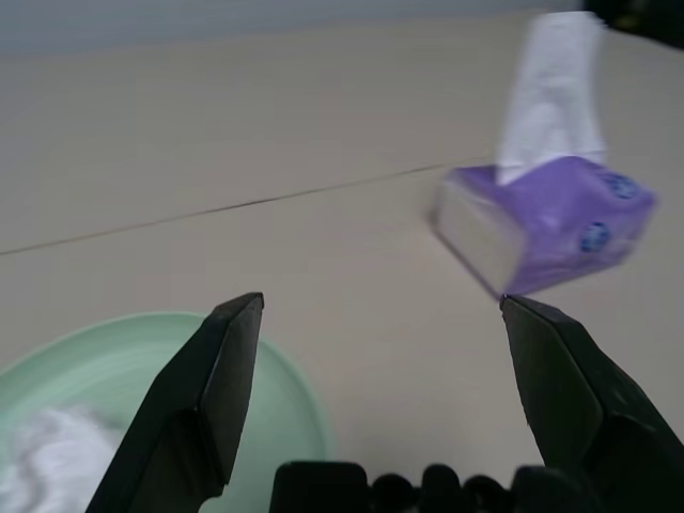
The tissue box is roughly 84 mm across.
The z-distance from the camera to the tissue box is 272 mm.
